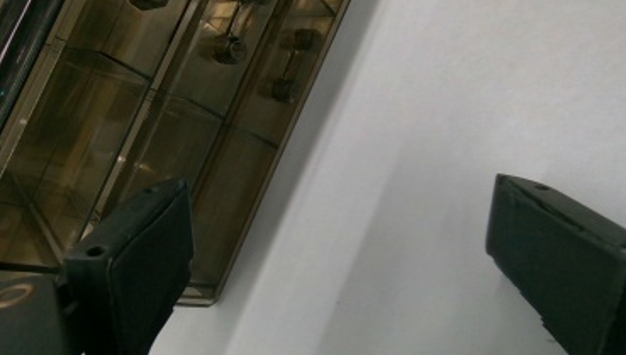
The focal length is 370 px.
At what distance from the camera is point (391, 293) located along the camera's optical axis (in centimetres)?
13.3

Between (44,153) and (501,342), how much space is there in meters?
0.15

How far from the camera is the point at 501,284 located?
114 mm

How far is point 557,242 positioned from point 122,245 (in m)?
0.08

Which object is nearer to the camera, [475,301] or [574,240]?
[574,240]

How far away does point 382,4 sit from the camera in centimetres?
17.3

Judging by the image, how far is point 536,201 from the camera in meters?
0.08

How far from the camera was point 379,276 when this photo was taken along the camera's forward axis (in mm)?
137

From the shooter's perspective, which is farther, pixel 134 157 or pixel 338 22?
pixel 338 22

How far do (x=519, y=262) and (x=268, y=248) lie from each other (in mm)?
107

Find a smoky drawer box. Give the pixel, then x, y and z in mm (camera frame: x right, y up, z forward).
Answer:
(153, 114), at (-57, 23, 130)

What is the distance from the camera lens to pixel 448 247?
0.13 meters

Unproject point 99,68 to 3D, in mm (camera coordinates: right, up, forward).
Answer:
(-68, 34, 113)

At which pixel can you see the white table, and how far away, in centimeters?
(467, 97), 13.7 centimeters

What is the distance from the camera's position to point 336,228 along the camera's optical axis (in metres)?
0.15

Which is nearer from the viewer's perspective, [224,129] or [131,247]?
[131,247]

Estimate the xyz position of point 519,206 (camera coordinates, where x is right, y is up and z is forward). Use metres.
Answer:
(0.047, -0.007, 0.086)

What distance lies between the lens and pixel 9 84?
0.331 feet
